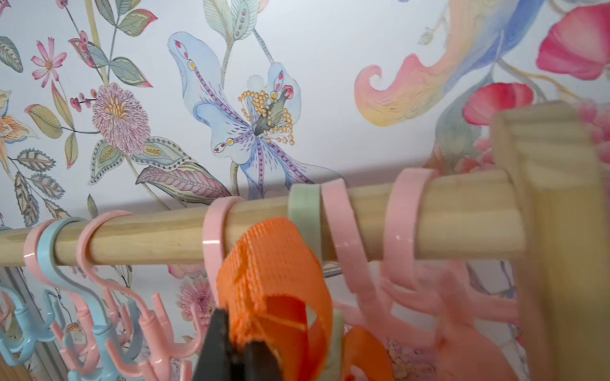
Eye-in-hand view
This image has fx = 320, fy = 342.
Q1. distance camera point (286,270)
I need it in mm. Number only.
A1. 93

Q2. Compare the depth of point (249,181) and point (66,284). Which is farther?
A2. point (249,181)

Q3. Okay, point (74,29) versus point (470,232): which one's closer to the camera?
A3. point (470,232)

Q4. From the camera, how far is point (554,87) in mm? Number only.
A4. 264

Q5. need distance point (74,29) to point (554,87)
I need it in mm. Number only.
A5. 480

Q6. how far between point (249,181) and point (66,284)
I need it in mm. Number only.
A6. 203

Q7. Tell me how far into the scene point (365,148) sits, measured from the camera. I need it in mm. Number only.
A7. 318

